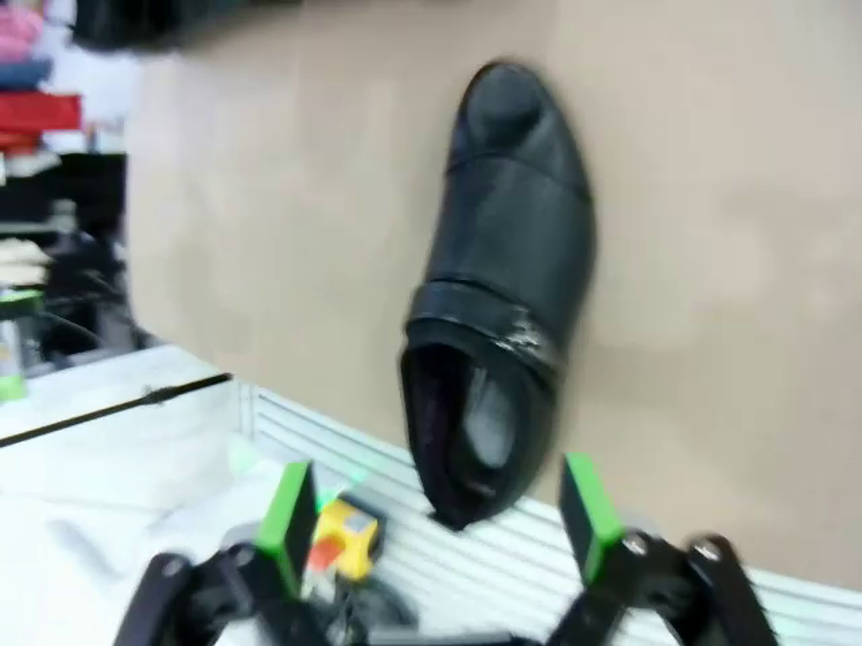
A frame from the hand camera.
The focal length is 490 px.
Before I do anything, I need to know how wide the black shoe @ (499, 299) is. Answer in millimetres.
Around 87mm across.

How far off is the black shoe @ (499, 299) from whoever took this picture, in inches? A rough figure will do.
About 10in from the camera.

